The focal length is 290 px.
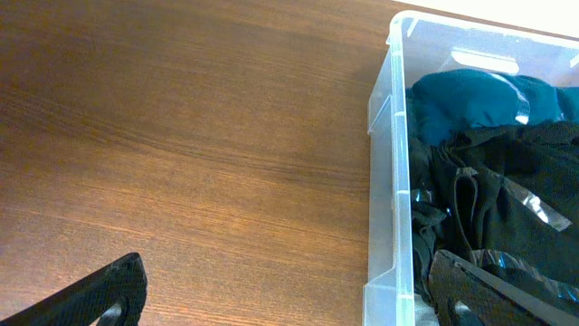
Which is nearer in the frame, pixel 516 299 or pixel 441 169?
pixel 516 299

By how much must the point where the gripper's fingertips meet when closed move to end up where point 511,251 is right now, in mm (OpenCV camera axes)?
(183, 38, 144)

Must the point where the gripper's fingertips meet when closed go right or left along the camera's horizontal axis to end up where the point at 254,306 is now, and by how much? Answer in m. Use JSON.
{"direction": "left", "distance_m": 0.038}

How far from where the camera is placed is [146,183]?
364mm

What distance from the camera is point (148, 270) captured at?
322 millimetres

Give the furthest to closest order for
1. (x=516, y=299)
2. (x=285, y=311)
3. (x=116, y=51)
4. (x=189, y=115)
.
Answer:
(x=116, y=51) → (x=189, y=115) → (x=285, y=311) → (x=516, y=299)

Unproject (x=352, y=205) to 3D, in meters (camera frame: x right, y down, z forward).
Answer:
(0.080, 0.053, 0.380)

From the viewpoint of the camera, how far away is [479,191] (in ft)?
0.84

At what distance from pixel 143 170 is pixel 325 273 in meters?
0.26

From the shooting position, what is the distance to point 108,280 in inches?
3.01

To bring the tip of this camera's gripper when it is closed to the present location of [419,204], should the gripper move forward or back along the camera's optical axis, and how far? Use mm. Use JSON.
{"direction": "forward", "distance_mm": 168}

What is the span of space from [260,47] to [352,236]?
0.33 meters

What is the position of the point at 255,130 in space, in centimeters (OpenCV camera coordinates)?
(-4.9, -4.6, 41.3)

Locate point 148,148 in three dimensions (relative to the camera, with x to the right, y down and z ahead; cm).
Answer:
(-18.6, -2.0, 38.4)

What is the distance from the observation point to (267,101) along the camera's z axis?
43.7 centimetres

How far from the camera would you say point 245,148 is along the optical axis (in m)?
0.40

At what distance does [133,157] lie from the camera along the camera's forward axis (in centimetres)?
37.7

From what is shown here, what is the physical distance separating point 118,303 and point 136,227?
0.29m

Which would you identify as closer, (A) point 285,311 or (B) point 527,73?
(A) point 285,311

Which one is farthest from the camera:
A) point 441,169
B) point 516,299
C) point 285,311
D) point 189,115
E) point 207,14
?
point 207,14

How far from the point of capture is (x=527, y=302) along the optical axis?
6.2 centimetres

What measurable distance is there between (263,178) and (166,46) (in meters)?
0.27

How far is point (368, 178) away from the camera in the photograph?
39.9cm

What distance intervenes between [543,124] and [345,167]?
21.6 cm

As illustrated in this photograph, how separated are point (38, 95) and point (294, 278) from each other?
422mm

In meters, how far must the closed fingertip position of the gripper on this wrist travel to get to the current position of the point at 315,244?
0.27

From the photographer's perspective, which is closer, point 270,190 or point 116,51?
point 270,190
